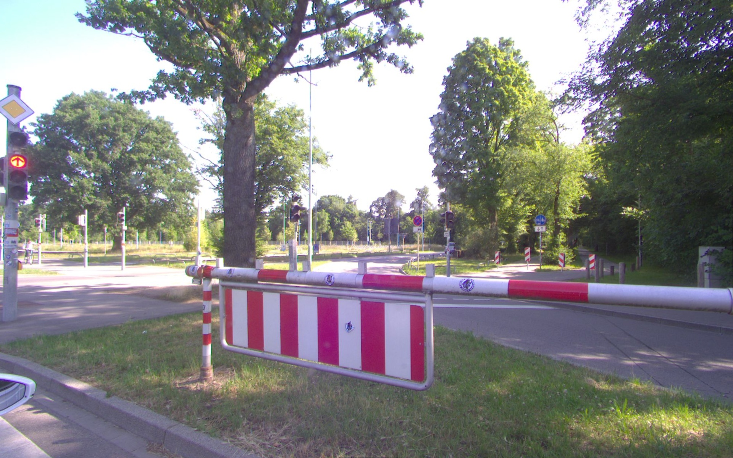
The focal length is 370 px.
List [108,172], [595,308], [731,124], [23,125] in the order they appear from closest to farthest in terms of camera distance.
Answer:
[23,125]
[595,308]
[731,124]
[108,172]

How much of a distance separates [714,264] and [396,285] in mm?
10232

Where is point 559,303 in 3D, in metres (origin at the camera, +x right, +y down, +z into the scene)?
(5.28, 1.80, 10.28)

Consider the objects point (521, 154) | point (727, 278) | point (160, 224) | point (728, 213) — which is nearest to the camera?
point (727, 278)

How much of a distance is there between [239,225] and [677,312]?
11189mm

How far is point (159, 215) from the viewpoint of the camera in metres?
47.7

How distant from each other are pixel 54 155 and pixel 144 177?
10586 millimetres

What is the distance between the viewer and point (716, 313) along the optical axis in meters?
8.66

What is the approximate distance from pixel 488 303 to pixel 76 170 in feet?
162

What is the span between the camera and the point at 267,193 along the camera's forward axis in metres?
31.0

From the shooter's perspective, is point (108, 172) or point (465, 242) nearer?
point (465, 242)

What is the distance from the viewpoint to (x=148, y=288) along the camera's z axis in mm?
11495

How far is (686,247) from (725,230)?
1.14 metres

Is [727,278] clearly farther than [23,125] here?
Yes

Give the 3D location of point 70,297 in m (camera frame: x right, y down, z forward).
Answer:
(-7.61, 1.52, 9.63)

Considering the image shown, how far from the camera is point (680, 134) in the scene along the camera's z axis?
10.5 m

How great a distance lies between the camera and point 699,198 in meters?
13.0

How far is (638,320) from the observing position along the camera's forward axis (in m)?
8.53

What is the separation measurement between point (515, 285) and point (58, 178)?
159ft

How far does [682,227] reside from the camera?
13029mm

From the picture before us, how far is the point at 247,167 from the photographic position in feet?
34.2

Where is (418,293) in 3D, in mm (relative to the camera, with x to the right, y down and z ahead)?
(1717, 1853, 12580)

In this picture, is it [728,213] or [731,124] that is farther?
[728,213]
